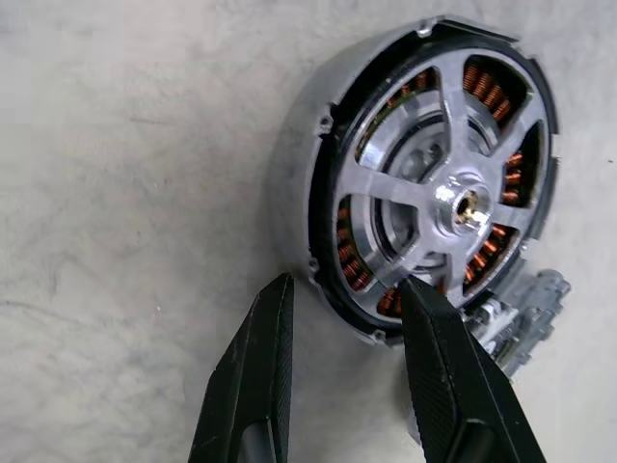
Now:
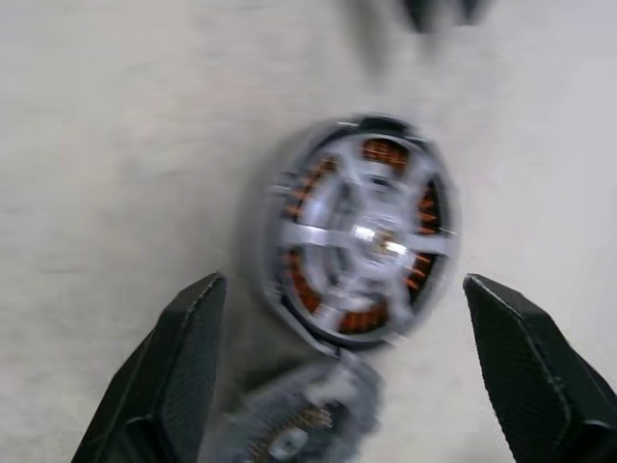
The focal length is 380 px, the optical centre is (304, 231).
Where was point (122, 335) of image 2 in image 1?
[226, 218]
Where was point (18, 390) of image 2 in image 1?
[112, 275]
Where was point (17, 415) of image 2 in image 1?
[113, 304]
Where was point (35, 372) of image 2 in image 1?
[128, 256]
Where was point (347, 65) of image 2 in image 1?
out of view
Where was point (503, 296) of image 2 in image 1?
on the gripper
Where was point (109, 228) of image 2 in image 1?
[209, 74]
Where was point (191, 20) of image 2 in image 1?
out of view
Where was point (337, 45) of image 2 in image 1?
out of view
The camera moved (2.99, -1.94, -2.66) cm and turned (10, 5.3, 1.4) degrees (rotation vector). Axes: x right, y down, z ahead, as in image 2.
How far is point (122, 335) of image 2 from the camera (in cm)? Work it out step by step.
Match in image 1: (226, 218)
Lens distortion: small
Without the rotation = (226, 218) rotated by (-10, -5.3, -1.4) degrees = (188, 288)
Disparity in x = 188 - 122 = 66 px
Pixels from centre = 188 - 304 = -116 px
Depth = (focal length × move right - pixels from centre × move ahead) / disparity = (380 × 2.99 - (-116) × (-2.66)) / 66 = (1136.2 - 308.56) / 66 = 827.64 / 66 = 12.5 cm
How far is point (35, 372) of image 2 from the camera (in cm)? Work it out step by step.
Match in image 1: (128, 256)
Lens distortion: too large to triangulate
Depth ≈ 11.0 cm
